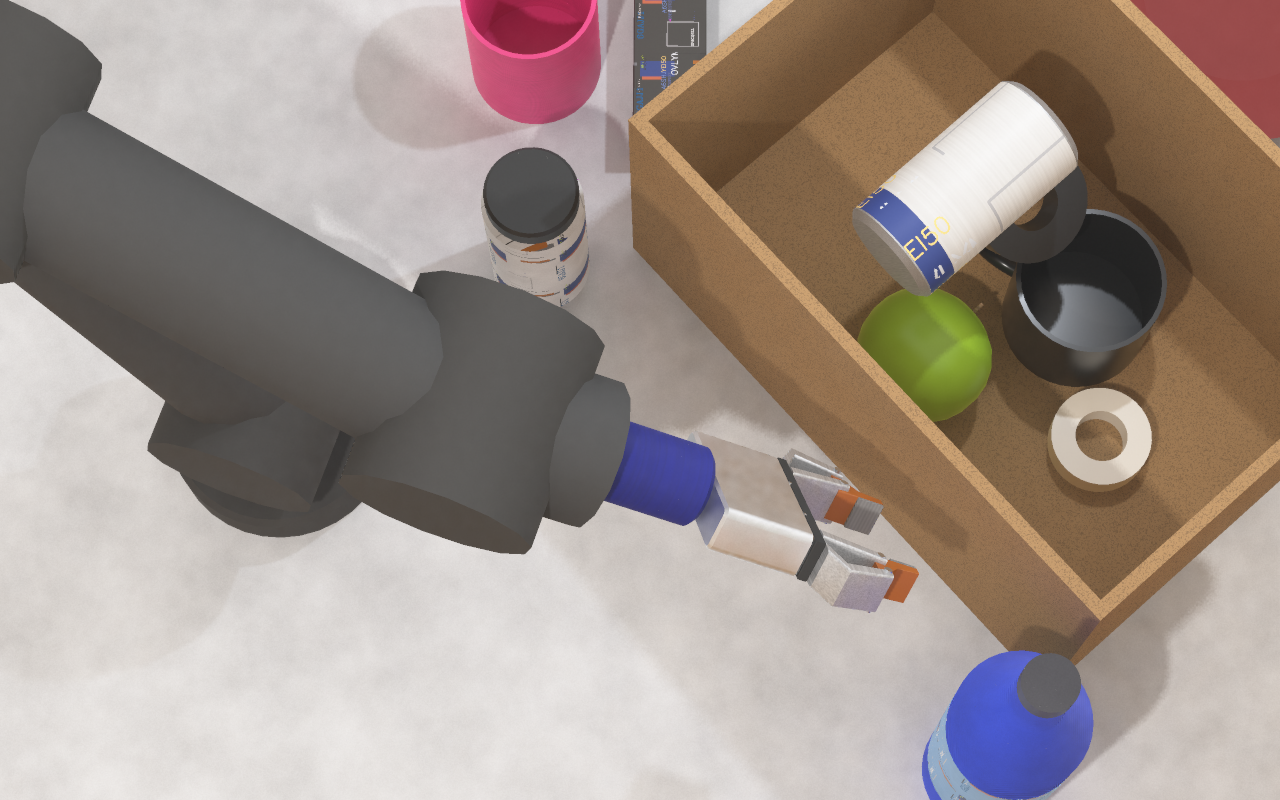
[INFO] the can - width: 0.2ft.
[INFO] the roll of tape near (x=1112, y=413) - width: 0.2ft.
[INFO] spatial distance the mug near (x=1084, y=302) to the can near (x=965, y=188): 0.7ft.
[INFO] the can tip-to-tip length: 0.4ft.
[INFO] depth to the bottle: 4.7ft.
